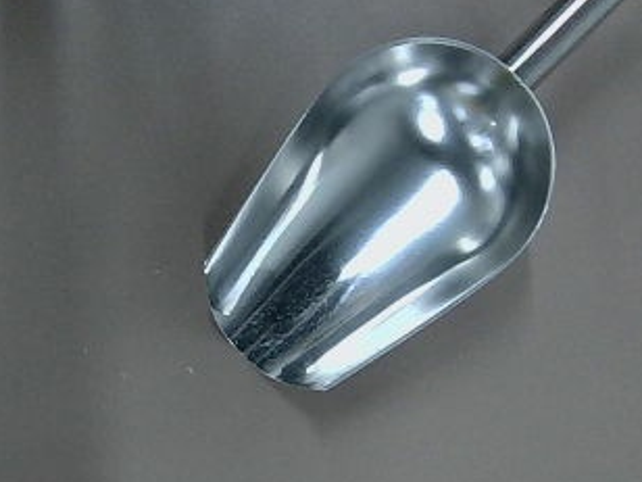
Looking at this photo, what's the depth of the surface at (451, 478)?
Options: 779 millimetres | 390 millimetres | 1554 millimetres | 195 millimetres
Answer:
390 millimetres
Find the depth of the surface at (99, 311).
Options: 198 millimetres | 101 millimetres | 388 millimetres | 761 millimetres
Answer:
388 millimetres
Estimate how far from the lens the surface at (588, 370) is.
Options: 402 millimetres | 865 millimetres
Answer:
402 millimetres
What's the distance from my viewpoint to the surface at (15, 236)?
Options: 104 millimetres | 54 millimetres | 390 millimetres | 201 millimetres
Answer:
390 millimetres
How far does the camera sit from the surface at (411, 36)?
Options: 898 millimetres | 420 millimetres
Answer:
420 millimetres
